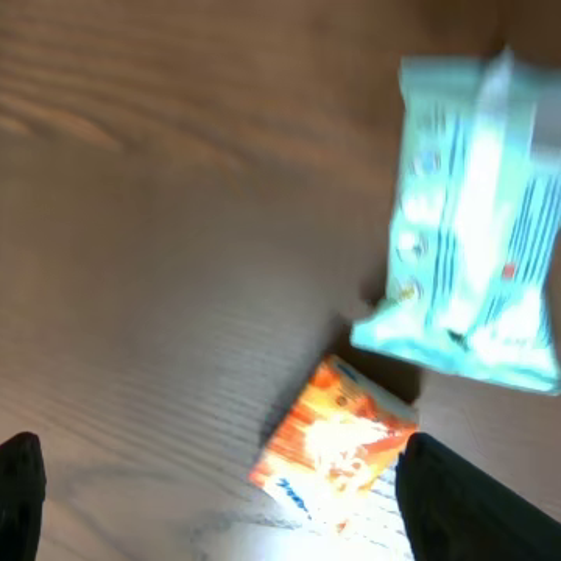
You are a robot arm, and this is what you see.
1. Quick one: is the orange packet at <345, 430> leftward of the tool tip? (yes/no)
no
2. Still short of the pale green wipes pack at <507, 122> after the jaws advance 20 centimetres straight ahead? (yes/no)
no
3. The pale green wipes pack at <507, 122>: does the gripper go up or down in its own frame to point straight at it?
up
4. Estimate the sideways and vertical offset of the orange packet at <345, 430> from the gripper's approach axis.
right by 0.058 metres, then down by 0.089 metres
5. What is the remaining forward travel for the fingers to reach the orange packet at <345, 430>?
0.105 metres
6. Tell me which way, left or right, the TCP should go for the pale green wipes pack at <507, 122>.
right
